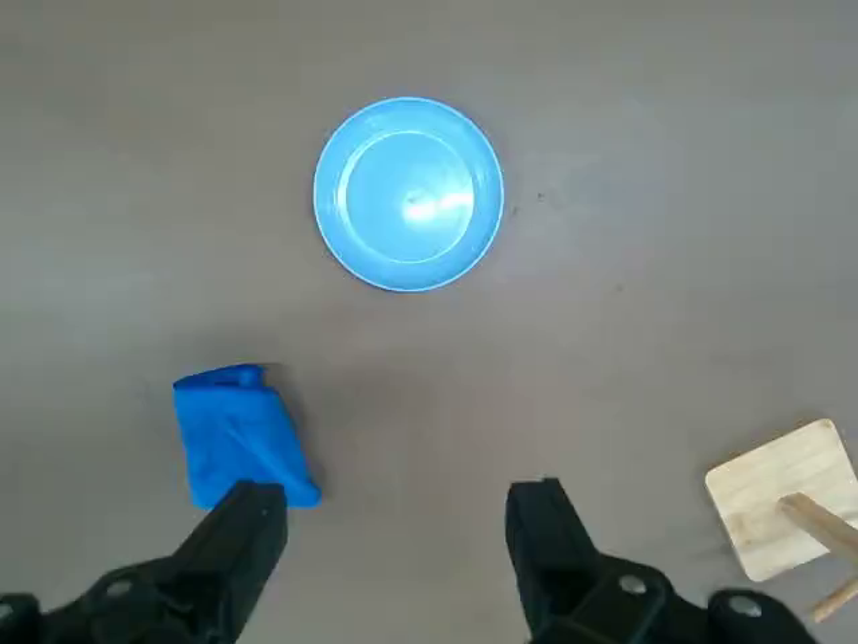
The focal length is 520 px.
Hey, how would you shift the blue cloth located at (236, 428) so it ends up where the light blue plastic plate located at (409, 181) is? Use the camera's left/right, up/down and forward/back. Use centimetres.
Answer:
19 cm right, 27 cm up, 1 cm back
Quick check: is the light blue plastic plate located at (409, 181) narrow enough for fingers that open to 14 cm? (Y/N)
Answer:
N
